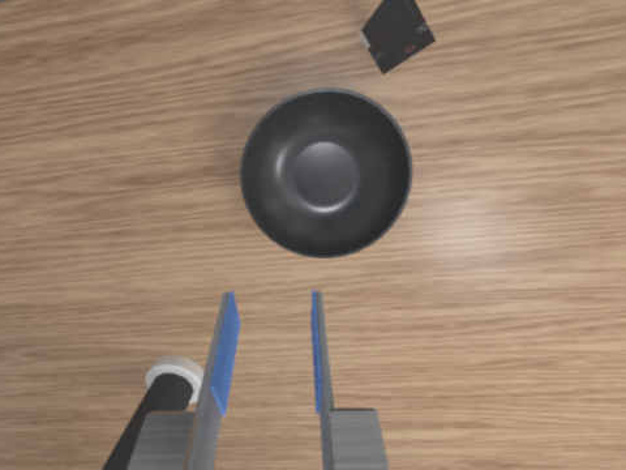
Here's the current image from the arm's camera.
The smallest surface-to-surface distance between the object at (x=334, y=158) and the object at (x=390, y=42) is 3 cm.
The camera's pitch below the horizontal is 66 deg.
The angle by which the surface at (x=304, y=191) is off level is 0 deg.
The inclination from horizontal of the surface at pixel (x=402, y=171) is 62 deg.
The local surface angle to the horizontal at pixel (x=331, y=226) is 37 deg.
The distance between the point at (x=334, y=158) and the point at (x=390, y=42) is 11 cm.
